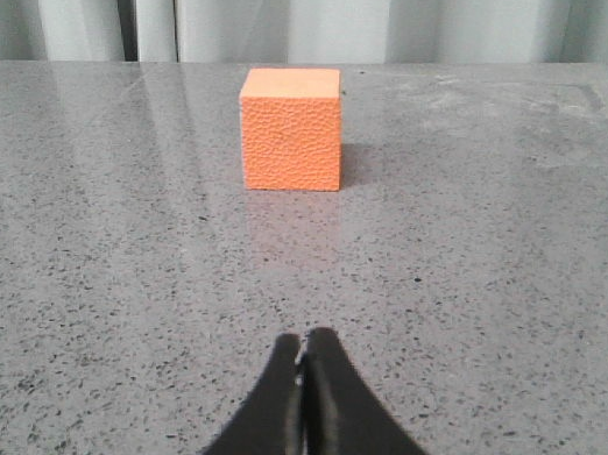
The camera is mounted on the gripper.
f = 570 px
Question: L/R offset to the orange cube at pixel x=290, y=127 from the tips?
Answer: Left by 13 millimeters

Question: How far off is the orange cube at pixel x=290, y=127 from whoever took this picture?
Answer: 341 millimeters

